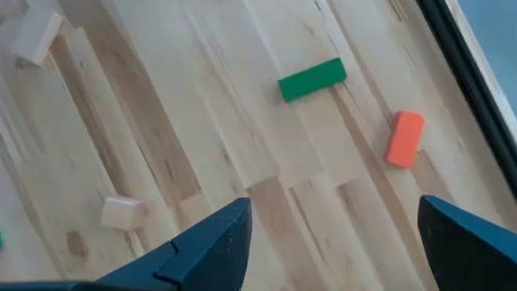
For the tan cube seen at x=124, y=210 to come late in a sideways sweep across the picture, which side should the sweep start on, right or left?
A: right
B: left

A

If you numbered the tan cube seen at x=124, y=210 and the red-orange block seen at x=408, y=126 from left to right, which would get number 1: the tan cube seen at x=124, y=210 or the red-orange block seen at x=408, y=126?
A: the red-orange block
B: the tan cube

B

Which of the red-orange block seen at x=408, y=126 or the tan cube seen at x=124, y=210 sits with a smaller gap to the image's lower border?
A: the red-orange block
B: the tan cube

B

If I pad the canvas so the red-orange block seen at x=408, y=126 ends up centred, which side needs no padding, right or left?
A: right
B: left

B

